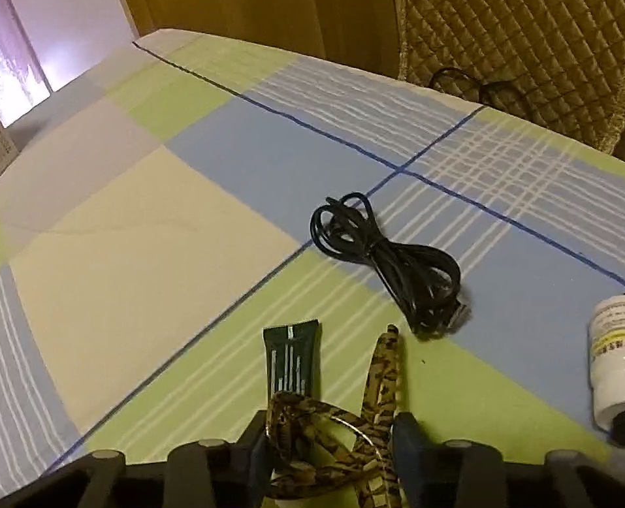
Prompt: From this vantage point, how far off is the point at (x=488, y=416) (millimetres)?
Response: roughly 170 mm

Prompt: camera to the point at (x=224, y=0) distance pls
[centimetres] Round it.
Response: roughly 63 cm

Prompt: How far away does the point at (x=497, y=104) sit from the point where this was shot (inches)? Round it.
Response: roughly 30 in

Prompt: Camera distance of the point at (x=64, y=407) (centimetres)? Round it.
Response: roughly 21 cm

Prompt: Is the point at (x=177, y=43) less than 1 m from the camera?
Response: yes

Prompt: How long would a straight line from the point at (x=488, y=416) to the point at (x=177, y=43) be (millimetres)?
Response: roughly 520 mm

